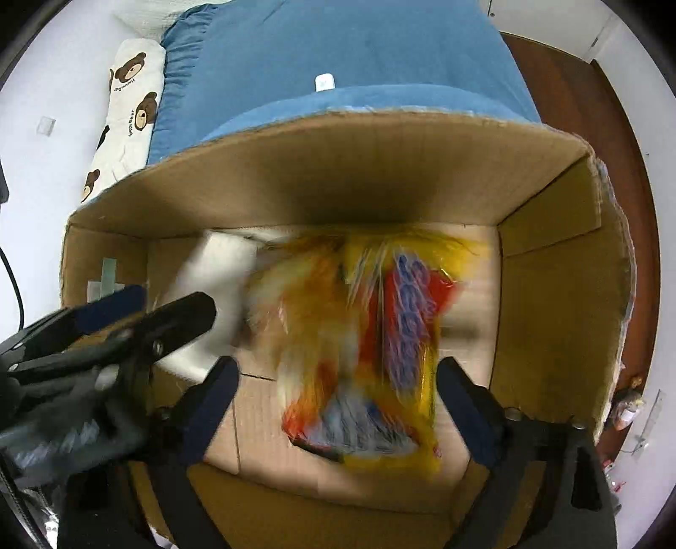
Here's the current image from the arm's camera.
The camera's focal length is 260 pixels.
A straight line from the box @ (549, 296) to the spot at pixel (319, 487) would be two hundred five millimetres long.
A straight line from the spot at pixel (339, 482) to the white pack @ (216, 270) would be one hundred eighty-one millimetres long.
A straight line from the spot at pixel (406, 218) to the yellow-orange bag @ (372, 338) would be sixty-six millimetres long.
A straight line from the spot at pixel (274, 148) to the spot at pixel (356, 398) would be one hundred twenty-two millimetres long.
A straight line from the spot at pixel (268, 481) to the spot at pixel (531, 399) would be two hundred ten millimetres long.
